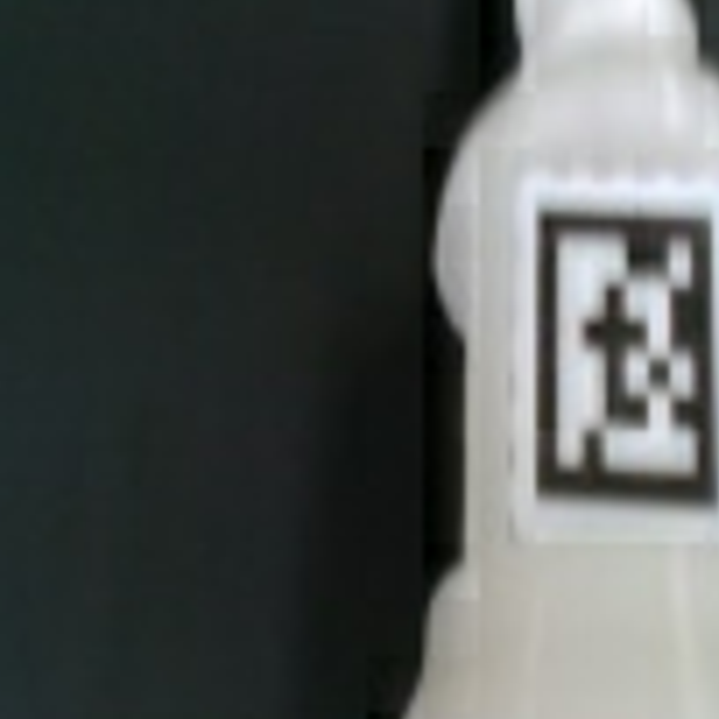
[INFO] the bulb located at x=623, y=546 depth estimate: 11 cm
[INFO] sensor-to-pixel x=229, y=313 distance: 17 cm
[INFO] dist pixel x=229, y=313 to the bulb located at x=623, y=546: 7 cm
[INFO] farther from lens, pixel x=659, y=355 or pixel x=88, y=370: Pixel x=88, y=370
[INFO] depth reading for pixel x=292, y=701: 16 cm
[INFO] distance between pixel x=433, y=3 and pixel x=504, y=292: 6 cm
[INFO] Euclidean pixel x=292, y=701–pixel x=88, y=370: 4 cm
